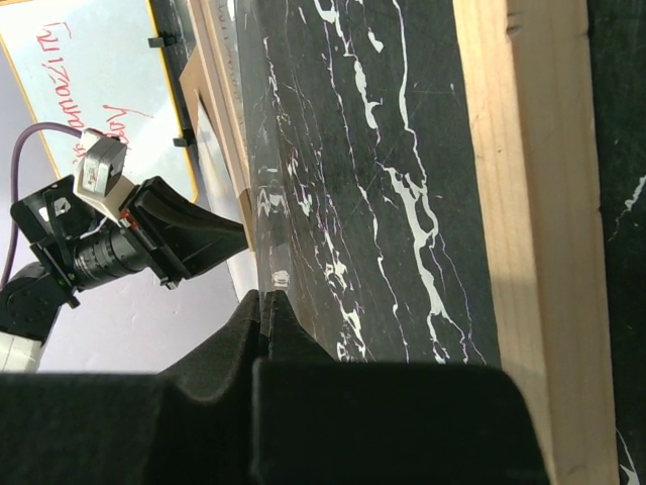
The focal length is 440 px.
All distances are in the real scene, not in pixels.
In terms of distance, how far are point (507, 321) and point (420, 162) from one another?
2.74 inches

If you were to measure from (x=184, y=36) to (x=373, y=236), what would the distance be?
471mm

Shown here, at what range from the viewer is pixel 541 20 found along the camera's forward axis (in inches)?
3.53

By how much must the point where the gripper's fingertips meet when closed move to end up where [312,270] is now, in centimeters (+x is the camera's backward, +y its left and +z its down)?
(-17.2, -1.2, 0.1)

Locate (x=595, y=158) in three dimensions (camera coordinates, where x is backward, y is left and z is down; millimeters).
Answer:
(-99, -58, -18)

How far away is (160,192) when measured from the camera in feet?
1.39

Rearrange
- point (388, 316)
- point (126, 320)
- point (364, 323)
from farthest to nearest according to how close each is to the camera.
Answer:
point (126, 320) → point (364, 323) → point (388, 316)

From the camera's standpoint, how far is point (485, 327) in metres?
0.15

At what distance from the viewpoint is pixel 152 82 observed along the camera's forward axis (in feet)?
2.17

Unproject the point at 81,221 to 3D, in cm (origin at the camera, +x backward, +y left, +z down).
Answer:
(-42.4, 24.6, -2.1)

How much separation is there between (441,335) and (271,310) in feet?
0.30

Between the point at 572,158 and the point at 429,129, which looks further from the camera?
the point at 429,129

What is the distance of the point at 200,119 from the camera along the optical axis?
571 millimetres

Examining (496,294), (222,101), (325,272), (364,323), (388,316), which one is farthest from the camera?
(222,101)

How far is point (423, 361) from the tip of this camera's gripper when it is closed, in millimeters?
91

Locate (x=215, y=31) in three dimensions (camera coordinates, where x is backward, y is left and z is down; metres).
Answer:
(-0.342, 0.086, -0.167)

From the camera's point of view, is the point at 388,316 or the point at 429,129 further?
the point at 388,316

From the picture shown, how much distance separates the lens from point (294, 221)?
1.076 feet

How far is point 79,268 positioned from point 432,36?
419 mm

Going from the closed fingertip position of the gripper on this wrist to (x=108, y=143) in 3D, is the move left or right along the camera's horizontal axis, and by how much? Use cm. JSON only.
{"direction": "left", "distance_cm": 17.3}

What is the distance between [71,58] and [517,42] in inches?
29.80

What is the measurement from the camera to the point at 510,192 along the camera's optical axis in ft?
0.33

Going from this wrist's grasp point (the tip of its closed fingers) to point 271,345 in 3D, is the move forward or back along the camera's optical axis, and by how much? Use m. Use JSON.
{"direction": "back", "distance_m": 0.056}

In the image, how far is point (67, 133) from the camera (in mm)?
724

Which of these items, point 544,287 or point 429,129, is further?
point 429,129

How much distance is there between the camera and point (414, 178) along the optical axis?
0.17 metres

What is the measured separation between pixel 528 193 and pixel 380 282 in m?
0.13
